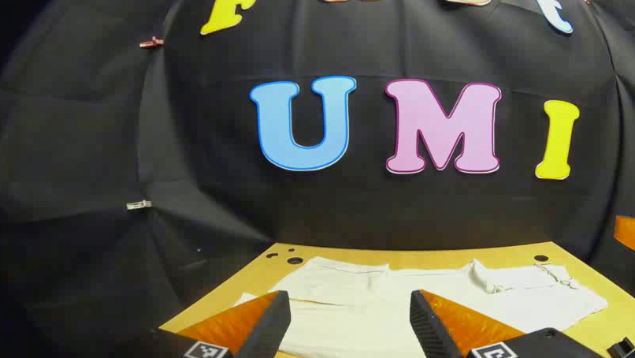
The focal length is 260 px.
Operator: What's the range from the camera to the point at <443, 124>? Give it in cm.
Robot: around 62 cm
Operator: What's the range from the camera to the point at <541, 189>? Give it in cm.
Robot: around 57 cm
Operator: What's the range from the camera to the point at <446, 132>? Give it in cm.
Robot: around 62 cm
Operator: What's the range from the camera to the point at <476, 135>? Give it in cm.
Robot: around 60 cm
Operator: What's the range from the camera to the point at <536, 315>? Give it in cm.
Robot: around 31 cm
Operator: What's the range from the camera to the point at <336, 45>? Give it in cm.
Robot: around 68 cm
